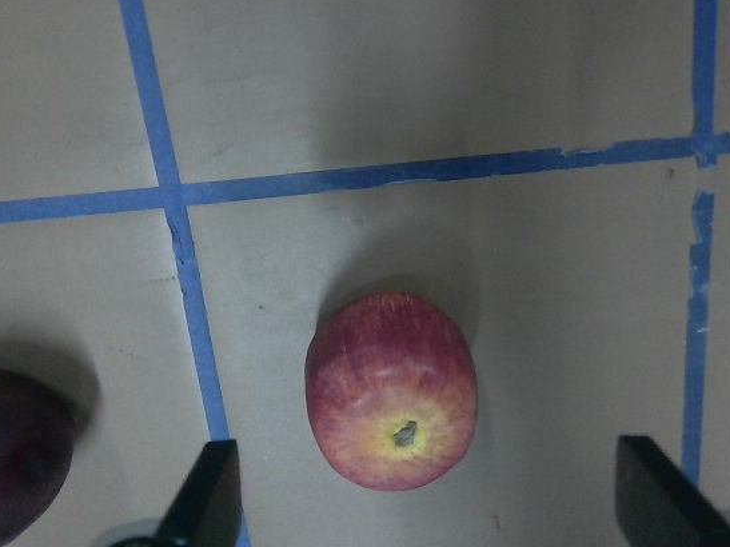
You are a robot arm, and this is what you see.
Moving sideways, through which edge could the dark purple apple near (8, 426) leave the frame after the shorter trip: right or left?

Left.

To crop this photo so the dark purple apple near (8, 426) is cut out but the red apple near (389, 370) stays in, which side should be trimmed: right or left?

Left.

